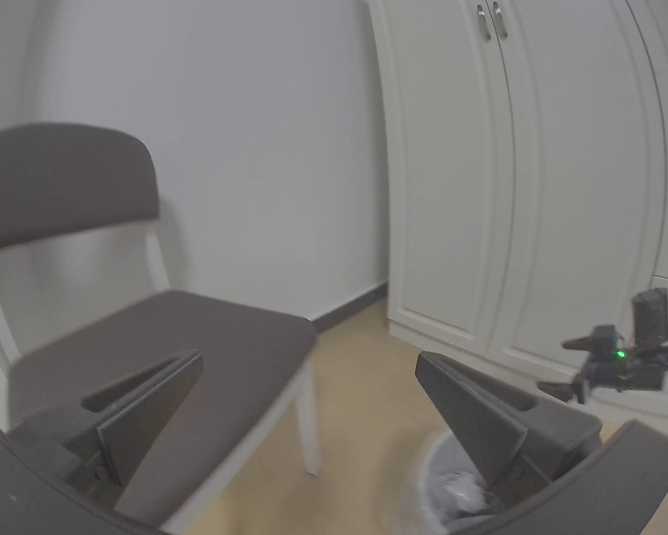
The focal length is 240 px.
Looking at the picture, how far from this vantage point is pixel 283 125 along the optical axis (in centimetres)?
67.1

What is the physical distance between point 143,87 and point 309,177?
1.938ft

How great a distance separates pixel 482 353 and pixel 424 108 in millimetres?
777

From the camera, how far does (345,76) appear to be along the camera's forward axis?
785mm

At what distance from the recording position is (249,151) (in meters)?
0.619

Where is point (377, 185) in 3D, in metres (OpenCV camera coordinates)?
(0.211, -0.375, 1.052)

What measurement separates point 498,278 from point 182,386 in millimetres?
735

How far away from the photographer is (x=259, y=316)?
0.344 metres

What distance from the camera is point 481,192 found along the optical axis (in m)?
0.566

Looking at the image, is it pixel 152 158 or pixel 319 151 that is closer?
pixel 152 158

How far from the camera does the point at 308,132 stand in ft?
2.430

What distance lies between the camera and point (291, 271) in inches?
32.76

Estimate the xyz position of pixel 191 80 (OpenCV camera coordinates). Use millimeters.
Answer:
(-379, -504, 443)

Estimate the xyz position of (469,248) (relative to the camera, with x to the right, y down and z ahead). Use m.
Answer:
(0.393, -0.048, 0.639)

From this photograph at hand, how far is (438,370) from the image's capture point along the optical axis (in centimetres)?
8.2

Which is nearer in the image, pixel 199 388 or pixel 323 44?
pixel 199 388

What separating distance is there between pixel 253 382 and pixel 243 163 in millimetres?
611

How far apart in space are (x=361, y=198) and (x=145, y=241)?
32.68 inches

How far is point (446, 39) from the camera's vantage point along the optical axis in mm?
451

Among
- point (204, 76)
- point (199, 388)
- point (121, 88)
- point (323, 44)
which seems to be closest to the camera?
point (199, 388)

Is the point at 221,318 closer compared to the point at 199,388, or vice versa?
the point at 199,388

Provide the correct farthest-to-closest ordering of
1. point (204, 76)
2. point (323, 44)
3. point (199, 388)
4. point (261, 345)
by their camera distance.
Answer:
point (323, 44) > point (204, 76) > point (261, 345) > point (199, 388)

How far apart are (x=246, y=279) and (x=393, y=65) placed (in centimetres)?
85.3
